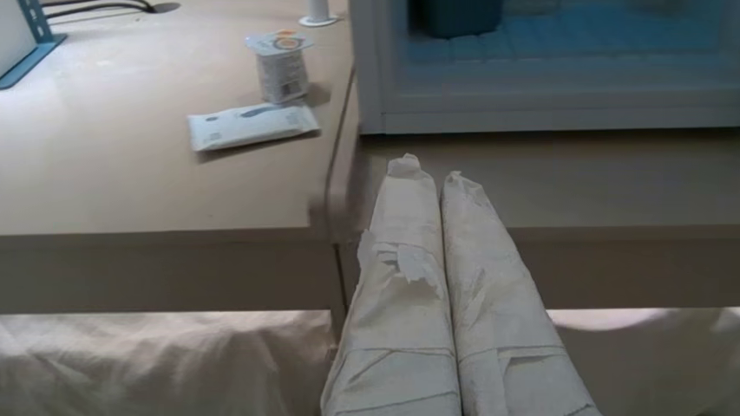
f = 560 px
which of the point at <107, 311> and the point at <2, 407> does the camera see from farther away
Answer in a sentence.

The point at <2, 407> is more distant.

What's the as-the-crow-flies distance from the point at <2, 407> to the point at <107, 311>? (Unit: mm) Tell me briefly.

Straight line: 448 millimetres.

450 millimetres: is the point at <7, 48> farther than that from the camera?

yes

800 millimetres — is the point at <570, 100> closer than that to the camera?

yes

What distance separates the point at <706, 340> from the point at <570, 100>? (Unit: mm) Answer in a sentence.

My estimate is 380 millimetres.

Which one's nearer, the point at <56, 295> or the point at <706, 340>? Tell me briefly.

The point at <56, 295>, by the look of it.

